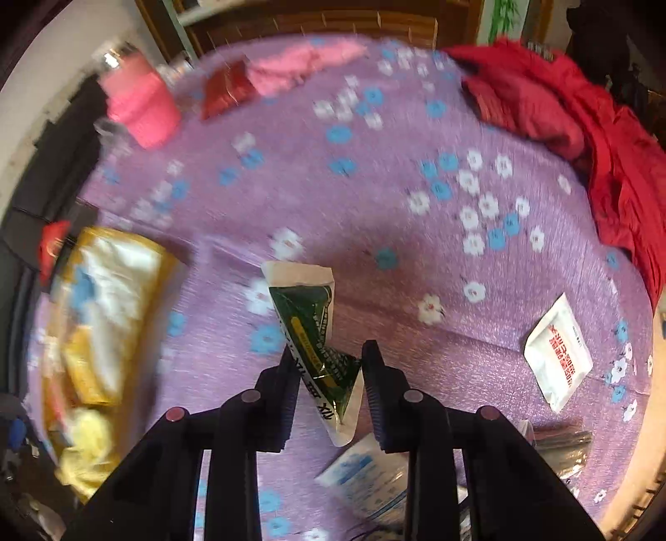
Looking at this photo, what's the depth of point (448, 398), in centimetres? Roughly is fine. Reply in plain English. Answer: From where the picture was taken, point (448, 398) is about 15 cm away.
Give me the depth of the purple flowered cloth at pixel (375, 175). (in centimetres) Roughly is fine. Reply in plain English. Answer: Measured from the camera, the purple flowered cloth at pixel (375, 175) is 21 cm away.
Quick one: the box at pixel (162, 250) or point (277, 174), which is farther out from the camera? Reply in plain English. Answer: Checking point (277, 174) against the box at pixel (162, 250), the farther from the camera turns out to be point (277, 174).
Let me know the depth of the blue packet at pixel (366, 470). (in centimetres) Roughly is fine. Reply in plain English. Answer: Relative to the camera, the blue packet at pixel (366, 470) sits at a depth of 12 cm.
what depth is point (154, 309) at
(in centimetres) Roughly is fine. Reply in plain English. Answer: Along the camera's viewing axis, point (154, 309) is 16 cm out.
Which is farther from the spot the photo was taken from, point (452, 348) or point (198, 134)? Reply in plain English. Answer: Comparing how far point (452, 348) and point (198, 134) are from the camera, the farther is point (198, 134).
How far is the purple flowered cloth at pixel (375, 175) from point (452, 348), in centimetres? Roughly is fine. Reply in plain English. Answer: From the purple flowered cloth at pixel (375, 175) to point (452, 348) it is 15 cm.
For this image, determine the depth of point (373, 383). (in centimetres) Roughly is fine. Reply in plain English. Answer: The camera is separated from point (373, 383) by 9 cm.
